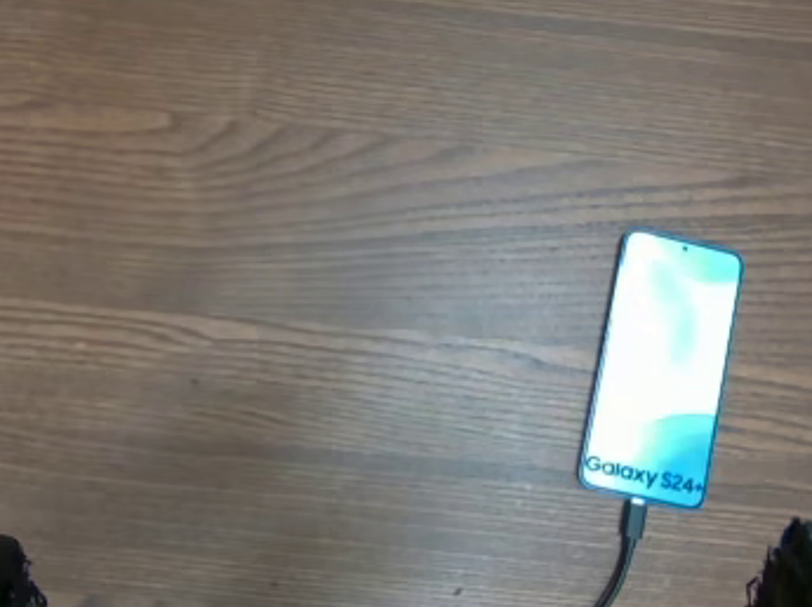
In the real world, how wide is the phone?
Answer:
about 75 mm
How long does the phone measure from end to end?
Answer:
about 156 mm
